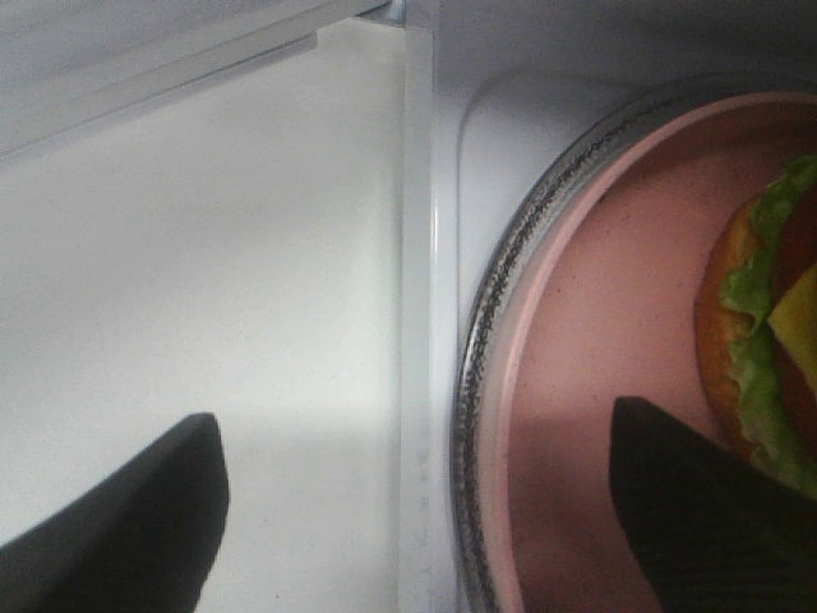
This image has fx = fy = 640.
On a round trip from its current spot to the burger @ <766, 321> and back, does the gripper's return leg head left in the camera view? yes
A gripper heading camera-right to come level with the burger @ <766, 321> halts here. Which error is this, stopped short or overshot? stopped short
